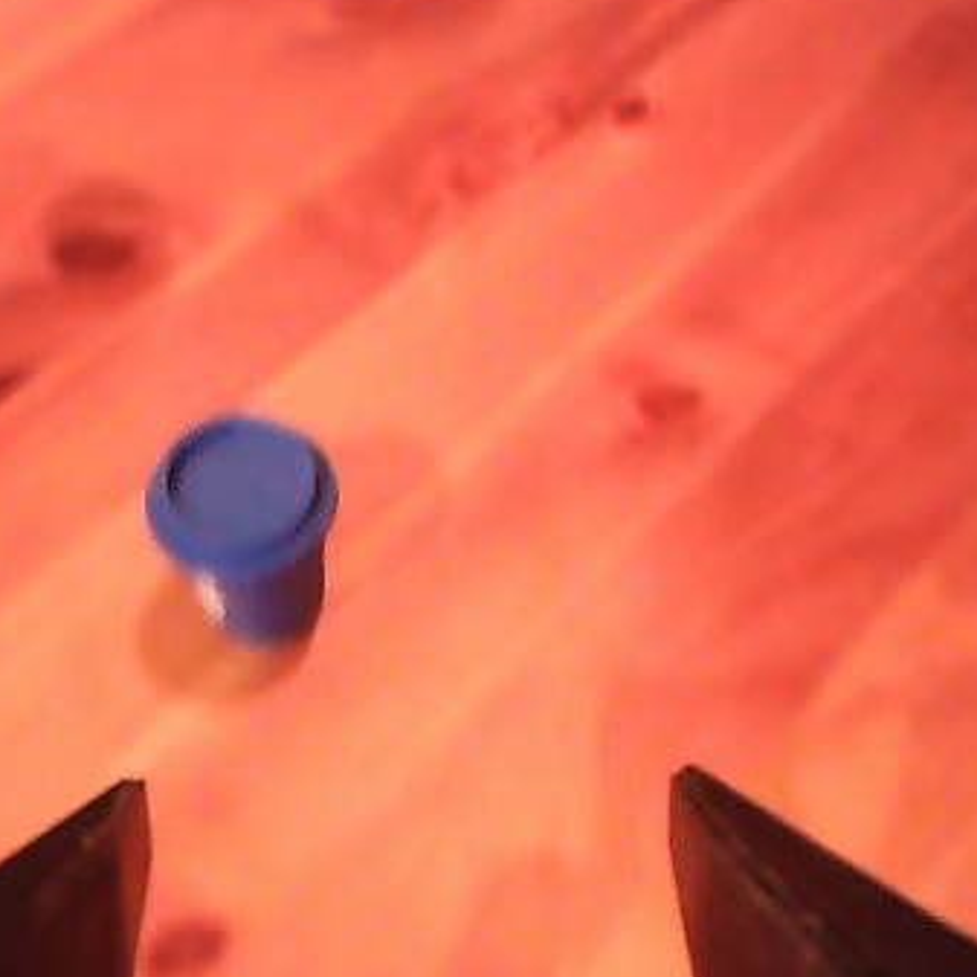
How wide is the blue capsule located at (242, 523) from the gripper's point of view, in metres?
0.033

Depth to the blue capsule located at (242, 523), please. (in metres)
0.238

